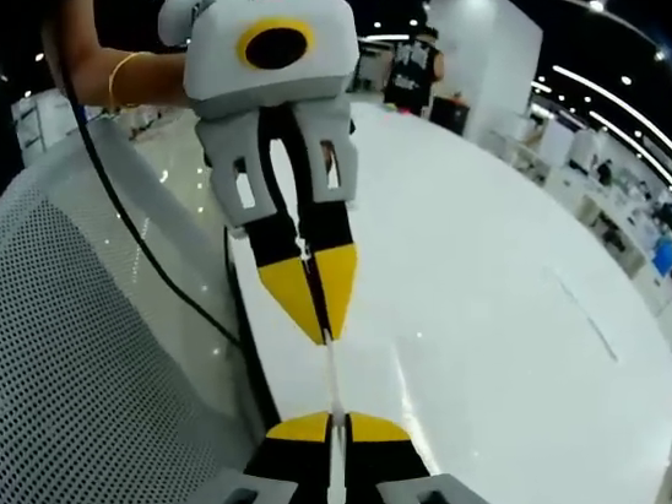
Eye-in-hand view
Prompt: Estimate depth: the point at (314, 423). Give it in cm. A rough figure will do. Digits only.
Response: 8

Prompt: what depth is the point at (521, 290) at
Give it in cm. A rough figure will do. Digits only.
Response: 37

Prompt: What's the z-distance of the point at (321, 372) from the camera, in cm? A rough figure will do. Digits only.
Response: 24

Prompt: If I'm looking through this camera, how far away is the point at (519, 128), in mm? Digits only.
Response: 1839

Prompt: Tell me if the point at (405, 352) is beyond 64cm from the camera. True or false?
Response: False

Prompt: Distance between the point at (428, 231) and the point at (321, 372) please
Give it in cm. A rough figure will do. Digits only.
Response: 33

